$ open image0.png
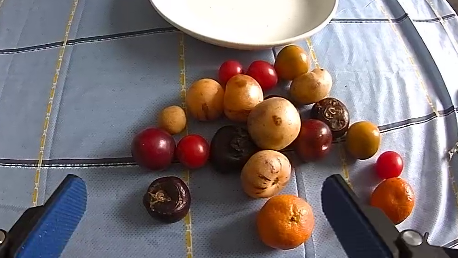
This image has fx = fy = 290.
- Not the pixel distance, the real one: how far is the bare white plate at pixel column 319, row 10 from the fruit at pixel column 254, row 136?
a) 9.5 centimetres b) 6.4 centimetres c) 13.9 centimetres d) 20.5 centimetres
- d) 20.5 centimetres
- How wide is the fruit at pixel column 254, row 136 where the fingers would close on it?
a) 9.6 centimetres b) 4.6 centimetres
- b) 4.6 centimetres
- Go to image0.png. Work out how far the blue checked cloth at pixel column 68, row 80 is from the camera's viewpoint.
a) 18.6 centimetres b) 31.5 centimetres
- b) 31.5 centimetres
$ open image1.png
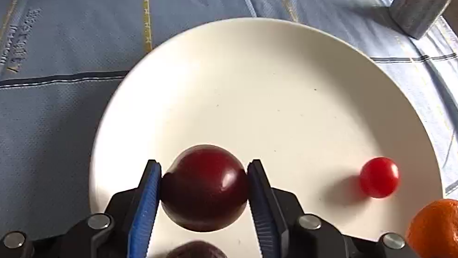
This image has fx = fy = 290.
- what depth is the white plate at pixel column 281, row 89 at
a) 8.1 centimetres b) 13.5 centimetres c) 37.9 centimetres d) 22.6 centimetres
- d) 22.6 centimetres
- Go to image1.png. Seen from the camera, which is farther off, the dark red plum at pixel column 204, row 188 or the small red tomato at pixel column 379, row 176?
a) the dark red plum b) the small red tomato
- b) the small red tomato
